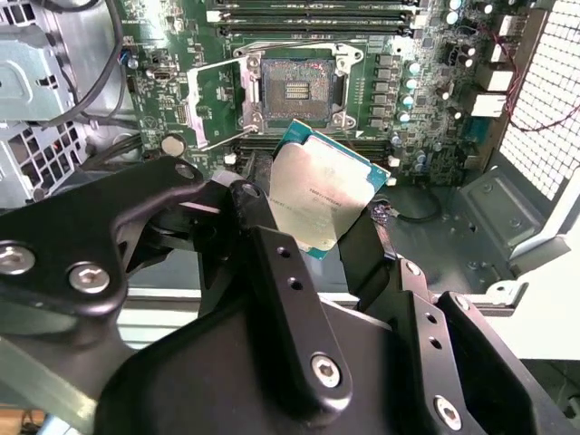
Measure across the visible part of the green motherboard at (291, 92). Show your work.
Physical span: about 30.1 cm
Endpoints: (130, 92), (505, 92)
Span in pixels = 505 - 130 = 375 px
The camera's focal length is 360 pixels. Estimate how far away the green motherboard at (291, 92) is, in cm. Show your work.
Distance from the camera = focal length * physical span / span in pixels = 360 * 30.1 / 375 = 28.9 cm
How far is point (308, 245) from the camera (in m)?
0.157
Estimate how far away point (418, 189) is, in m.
0.348
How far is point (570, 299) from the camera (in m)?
0.227
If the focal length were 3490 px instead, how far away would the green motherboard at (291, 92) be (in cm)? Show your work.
Distance from the camera = focal length * physical span / span in pixels = 3490 * 30.1 / 375 = 280.1 cm
